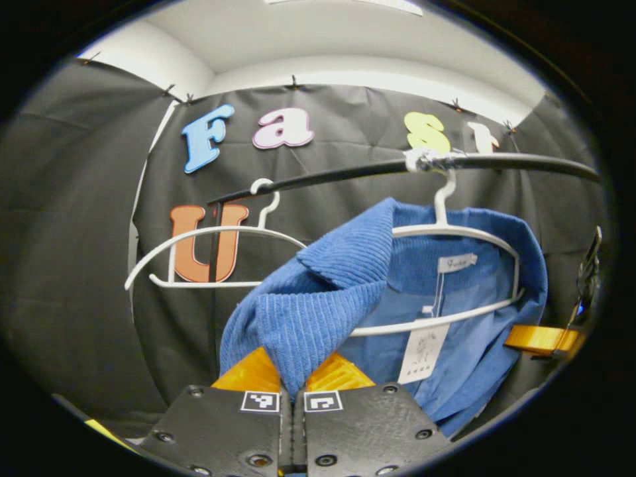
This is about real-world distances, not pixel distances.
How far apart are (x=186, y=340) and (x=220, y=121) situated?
963 millimetres

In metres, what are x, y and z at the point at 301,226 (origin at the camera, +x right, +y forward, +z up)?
(-0.047, 0.619, 0.041)

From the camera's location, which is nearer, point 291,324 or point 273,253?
point 291,324

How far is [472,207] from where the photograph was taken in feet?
1.85

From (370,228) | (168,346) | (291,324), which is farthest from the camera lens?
(168,346)

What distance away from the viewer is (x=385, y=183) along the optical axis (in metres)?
0.62

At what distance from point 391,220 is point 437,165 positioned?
0.281 ft

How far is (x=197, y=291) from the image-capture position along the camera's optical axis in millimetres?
585

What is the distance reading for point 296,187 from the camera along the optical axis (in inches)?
11.14

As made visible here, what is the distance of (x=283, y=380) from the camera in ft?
0.26

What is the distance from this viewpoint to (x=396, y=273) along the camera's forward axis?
169 millimetres

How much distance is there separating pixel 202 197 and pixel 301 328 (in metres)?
0.69

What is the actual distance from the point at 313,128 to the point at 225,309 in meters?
0.76

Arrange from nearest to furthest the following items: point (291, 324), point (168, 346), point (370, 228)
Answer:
point (291, 324)
point (370, 228)
point (168, 346)

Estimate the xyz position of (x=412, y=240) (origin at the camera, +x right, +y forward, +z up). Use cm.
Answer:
(8.1, 16.9, -0.1)

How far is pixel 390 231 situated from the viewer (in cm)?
15.1

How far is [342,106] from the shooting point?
26.69 inches

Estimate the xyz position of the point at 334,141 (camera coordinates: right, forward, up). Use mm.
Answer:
(66, 655, 376)

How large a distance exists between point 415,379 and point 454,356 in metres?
0.05

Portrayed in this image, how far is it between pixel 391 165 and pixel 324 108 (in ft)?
2.25

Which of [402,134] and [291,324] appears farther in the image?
[402,134]

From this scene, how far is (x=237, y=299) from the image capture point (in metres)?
0.58

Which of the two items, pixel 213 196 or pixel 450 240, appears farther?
pixel 213 196
